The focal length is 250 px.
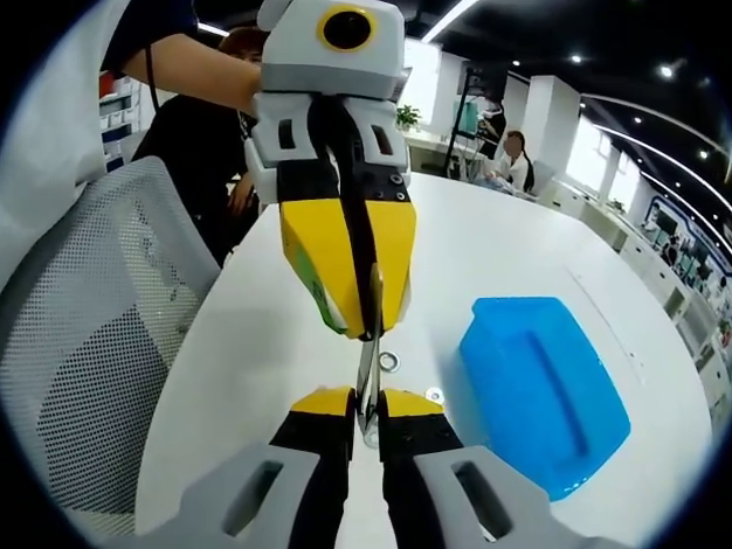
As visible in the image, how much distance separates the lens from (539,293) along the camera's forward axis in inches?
11.70

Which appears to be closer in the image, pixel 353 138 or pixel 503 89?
pixel 353 138

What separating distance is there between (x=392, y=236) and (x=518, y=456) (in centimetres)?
16.0

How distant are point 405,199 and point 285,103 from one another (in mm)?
81

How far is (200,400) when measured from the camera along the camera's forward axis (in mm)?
135

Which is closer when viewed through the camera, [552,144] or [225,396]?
[225,396]

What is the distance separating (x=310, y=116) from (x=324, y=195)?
59 mm

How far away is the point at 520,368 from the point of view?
7.53 inches

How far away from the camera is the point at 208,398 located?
13.8 centimetres

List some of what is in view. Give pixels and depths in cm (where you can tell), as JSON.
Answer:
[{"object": "grey mesh chair", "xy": [99, 344]}, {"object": "container", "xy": [543, 379], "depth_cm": 18.0}]

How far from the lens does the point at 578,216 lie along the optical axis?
209.6 centimetres

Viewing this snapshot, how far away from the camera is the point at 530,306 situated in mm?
198

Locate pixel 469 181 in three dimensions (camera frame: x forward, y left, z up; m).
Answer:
(2.018, -0.945, 0.857)

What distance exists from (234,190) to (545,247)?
96.0cm

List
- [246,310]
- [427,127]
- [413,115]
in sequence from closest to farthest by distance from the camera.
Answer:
1. [246,310]
2. [413,115]
3. [427,127]

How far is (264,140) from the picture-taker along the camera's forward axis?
0.285 ft

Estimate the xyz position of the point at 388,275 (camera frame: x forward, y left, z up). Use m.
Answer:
(0.082, -0.008, 0.000)

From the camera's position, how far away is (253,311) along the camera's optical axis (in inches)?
8.45
